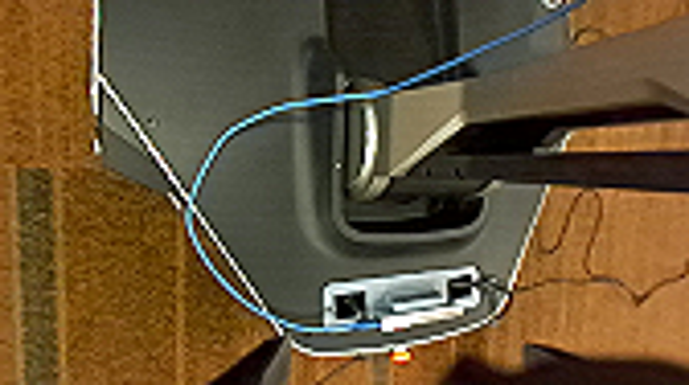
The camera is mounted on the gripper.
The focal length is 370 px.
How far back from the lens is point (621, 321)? ~115.7 centimetres.
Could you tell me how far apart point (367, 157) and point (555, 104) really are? ~17.5 centimetres.
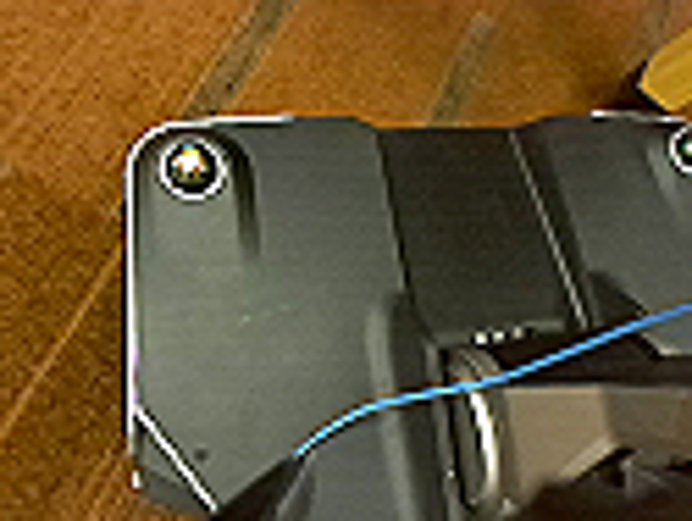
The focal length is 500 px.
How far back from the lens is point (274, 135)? ~46.9 centimetres.
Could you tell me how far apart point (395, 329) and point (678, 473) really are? ~22.7 centimetres.
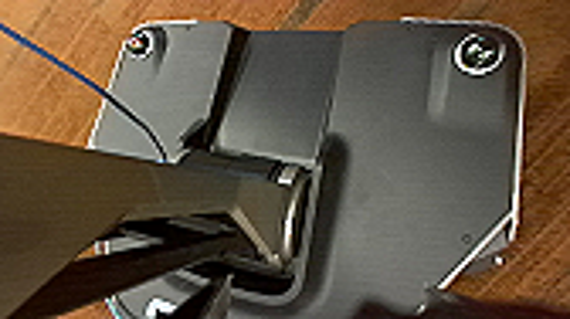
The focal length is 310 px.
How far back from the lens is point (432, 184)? ~37.6 centimetres.
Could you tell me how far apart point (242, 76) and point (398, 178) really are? ~30.4 centimetres.
